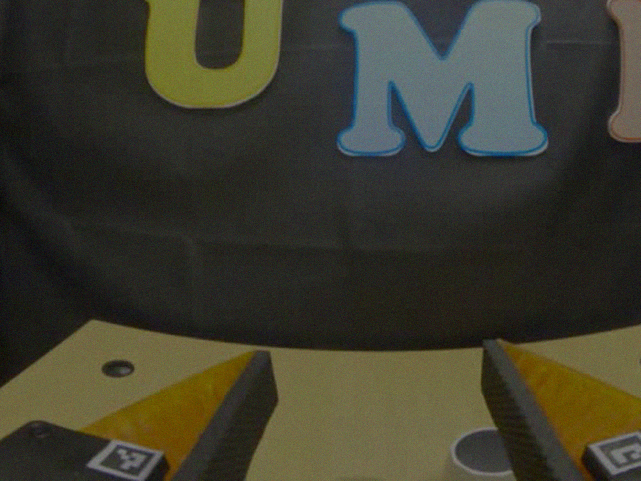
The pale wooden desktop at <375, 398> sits 58.5cm from the camera.
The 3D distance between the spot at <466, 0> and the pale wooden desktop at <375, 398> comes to 73.5cm.
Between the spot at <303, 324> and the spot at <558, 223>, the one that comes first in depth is the spot at <558, 223>.
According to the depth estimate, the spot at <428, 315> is 75.4cm from the camera.
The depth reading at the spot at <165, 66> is 69.4cm.
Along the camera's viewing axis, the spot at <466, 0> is 58.6cm out.
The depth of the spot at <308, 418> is 54.2cm.
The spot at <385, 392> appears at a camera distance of 59.7cm.
